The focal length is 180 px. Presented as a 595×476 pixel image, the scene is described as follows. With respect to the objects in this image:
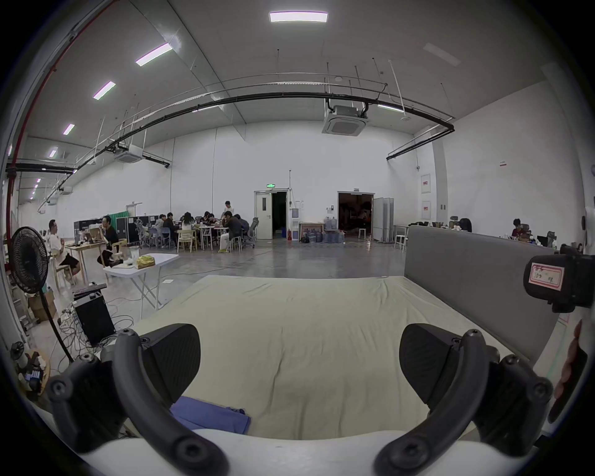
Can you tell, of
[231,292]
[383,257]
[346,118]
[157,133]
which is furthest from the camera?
[157,133]

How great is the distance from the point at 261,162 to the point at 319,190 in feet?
8.82

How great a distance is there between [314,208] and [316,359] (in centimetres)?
679.0

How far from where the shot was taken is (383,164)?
22.628 feet

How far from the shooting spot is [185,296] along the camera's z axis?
110.7 cm

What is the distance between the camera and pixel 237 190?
704.6cm

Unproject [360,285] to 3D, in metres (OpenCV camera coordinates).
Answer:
(0.523, 0.391, 1.388)

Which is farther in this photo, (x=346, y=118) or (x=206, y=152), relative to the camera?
(x=206, y=152)

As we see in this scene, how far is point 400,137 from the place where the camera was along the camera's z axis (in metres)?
6.66

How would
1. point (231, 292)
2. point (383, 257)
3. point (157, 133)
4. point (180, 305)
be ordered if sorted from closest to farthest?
point (180, 305), point (231, 292), point (383, 257), point (157, 133)

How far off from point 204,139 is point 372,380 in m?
9.31

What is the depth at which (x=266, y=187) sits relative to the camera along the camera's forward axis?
704.0cm

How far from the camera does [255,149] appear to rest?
6807 millimetres

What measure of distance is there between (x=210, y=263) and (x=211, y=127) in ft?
21.85

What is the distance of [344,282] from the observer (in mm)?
1479

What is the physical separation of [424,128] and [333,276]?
7990 millimetres

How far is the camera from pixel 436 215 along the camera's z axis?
592.9cm

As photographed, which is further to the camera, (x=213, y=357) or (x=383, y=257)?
(x=383, y=257)

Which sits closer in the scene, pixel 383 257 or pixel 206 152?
pixel 383 257

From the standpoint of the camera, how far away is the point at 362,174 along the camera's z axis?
6.97 meters

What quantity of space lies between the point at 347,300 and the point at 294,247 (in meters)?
4.61

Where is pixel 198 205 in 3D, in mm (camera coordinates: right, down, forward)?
(-4473, -1490, 7104)

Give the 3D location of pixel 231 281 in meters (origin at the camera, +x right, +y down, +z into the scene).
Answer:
(-0.580, 0.382, 1.459)
